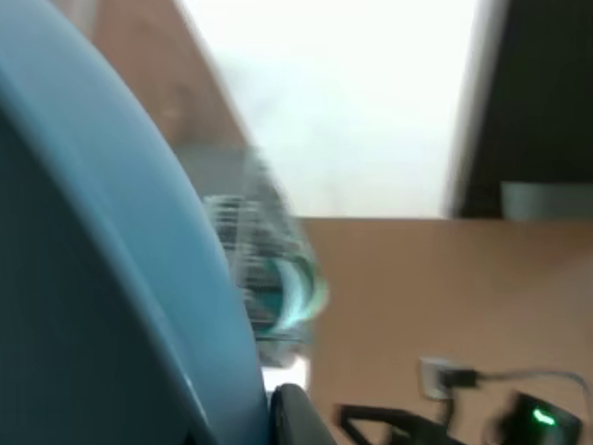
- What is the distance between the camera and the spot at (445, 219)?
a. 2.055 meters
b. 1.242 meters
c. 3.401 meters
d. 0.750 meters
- b.
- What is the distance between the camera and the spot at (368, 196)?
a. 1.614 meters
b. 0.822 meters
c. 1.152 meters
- c.
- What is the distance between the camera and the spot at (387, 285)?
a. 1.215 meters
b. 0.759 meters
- a.
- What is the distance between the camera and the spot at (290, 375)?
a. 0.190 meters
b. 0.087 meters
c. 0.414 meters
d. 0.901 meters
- d.
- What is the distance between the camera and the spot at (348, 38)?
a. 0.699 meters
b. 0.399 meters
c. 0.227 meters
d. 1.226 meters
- a.
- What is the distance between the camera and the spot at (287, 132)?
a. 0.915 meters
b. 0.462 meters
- a.
